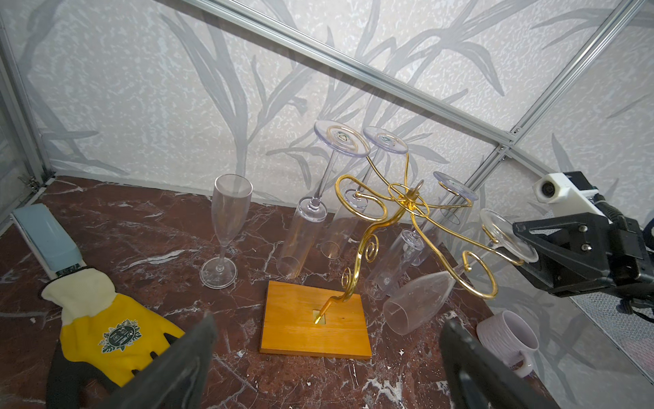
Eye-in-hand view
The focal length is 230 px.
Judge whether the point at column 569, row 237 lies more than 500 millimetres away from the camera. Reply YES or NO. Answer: NO.
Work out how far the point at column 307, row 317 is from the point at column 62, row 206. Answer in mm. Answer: 506 millimetres.
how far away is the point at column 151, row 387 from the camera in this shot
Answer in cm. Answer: 6.4 centimetres.
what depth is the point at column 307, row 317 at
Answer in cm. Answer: 44.2 centimetres.
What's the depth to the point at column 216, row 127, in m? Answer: 0.535 metres.
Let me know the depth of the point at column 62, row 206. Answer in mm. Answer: 432 millimetres.
